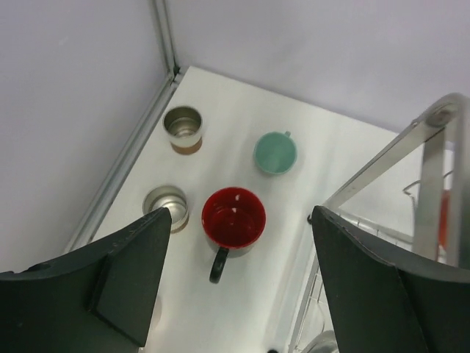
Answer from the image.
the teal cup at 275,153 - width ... 8.8 cm
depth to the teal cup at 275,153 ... 62.1 cm
